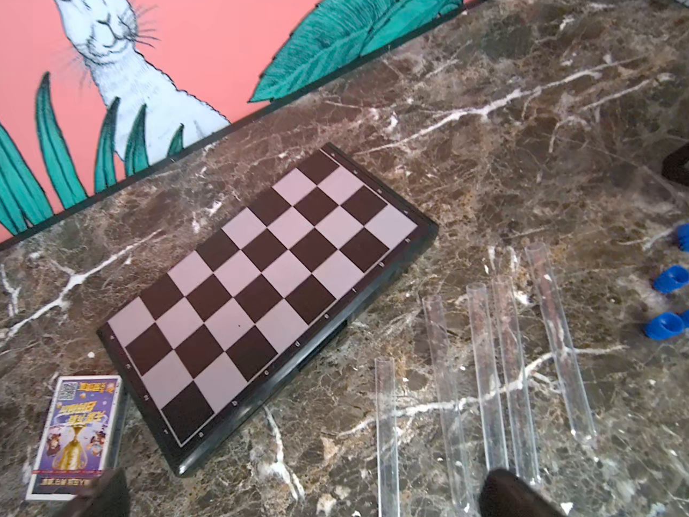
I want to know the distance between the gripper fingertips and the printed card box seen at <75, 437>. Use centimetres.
27.3 cm
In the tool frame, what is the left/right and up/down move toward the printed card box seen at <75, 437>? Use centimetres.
left by 17.9 cm; down by 14.8 cm
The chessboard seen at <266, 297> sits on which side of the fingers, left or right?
left
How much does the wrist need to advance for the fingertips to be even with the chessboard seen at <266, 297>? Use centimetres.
20.7 cm
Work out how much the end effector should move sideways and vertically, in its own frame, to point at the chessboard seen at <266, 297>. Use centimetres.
left by 2.8 cm; down by 6.3 cm
